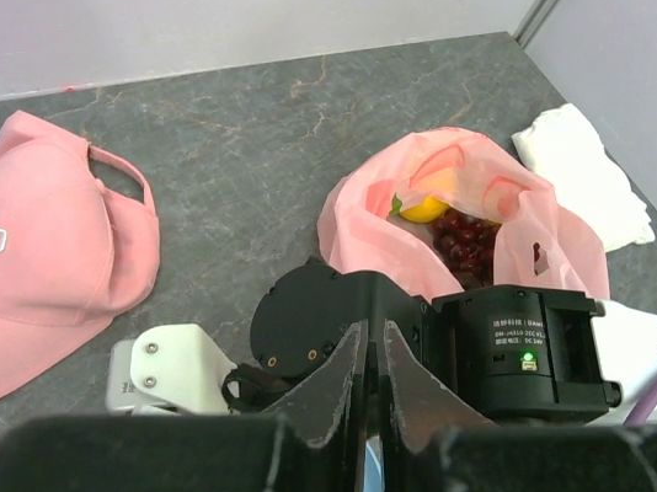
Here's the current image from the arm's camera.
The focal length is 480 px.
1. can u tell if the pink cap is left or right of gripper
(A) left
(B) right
(A)
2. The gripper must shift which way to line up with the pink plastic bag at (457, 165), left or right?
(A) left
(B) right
(B)
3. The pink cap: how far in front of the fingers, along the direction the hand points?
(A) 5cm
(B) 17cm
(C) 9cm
(B)
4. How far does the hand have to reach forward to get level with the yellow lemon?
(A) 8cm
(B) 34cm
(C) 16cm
(B)
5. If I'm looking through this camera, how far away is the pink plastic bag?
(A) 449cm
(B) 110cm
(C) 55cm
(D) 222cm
(C)
